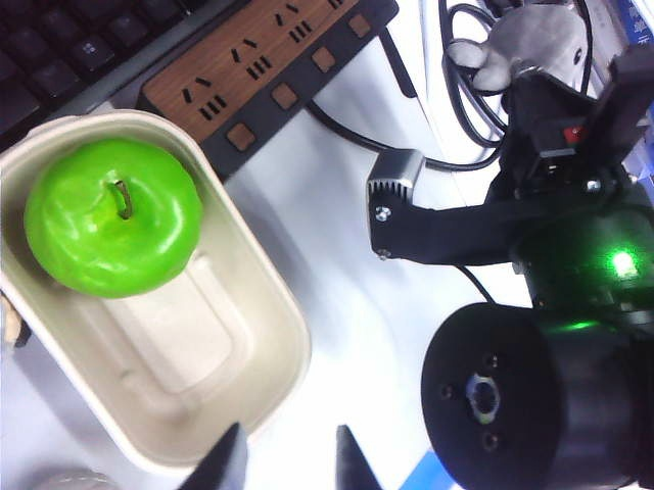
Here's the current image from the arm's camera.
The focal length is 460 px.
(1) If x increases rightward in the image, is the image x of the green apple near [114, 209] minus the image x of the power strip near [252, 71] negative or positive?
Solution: negative
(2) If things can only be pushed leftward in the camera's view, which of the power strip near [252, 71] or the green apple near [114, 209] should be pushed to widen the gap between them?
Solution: the green apple
